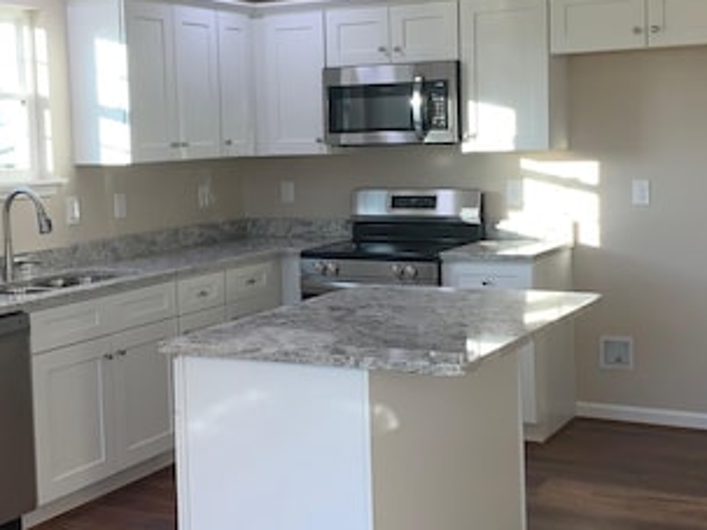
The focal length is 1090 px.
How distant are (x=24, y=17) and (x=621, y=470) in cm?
334

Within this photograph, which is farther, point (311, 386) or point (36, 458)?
point (36, 458)

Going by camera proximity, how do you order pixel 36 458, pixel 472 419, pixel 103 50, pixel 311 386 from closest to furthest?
pixel 311 386 → pixel 472 419 → pixel 36 458 → pixel 103 50

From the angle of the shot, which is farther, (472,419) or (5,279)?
(5,279)

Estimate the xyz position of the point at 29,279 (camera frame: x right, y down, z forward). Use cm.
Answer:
(-141, 6, 475)

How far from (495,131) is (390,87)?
1.94ft

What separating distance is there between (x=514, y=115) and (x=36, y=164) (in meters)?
2.27

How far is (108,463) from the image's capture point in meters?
4.60

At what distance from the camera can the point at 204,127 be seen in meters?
5.52

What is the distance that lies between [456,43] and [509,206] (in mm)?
901

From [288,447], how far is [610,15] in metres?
2.93

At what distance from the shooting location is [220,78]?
563 cm

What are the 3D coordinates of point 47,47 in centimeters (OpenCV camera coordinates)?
(-140, -100, 497)

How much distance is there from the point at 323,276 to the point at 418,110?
963 mm

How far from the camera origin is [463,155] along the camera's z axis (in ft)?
19.0

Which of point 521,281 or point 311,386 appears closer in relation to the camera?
point 311,386

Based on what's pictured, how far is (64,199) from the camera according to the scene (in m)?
5.07

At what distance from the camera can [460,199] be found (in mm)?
5703

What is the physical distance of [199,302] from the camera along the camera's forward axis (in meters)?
5.11

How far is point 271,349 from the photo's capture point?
2959 millimetres

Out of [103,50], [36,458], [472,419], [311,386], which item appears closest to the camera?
[311,386]

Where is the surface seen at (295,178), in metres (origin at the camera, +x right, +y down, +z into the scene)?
(-0.34, -0.50, 6.29)

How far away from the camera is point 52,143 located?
500cm
